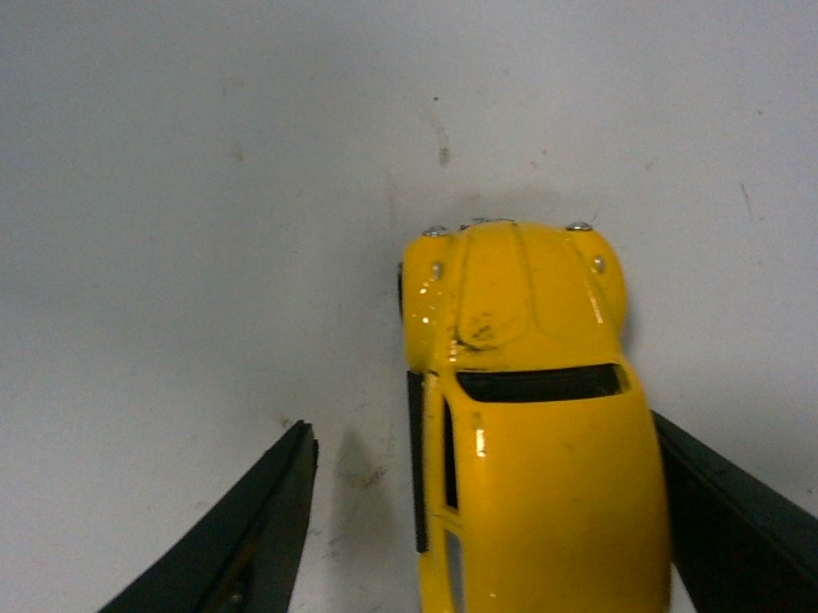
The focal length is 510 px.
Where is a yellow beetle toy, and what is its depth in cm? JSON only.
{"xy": [537, 423], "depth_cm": 8.3}
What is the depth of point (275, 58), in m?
0.138
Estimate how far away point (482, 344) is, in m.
0.094
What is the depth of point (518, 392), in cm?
8.8
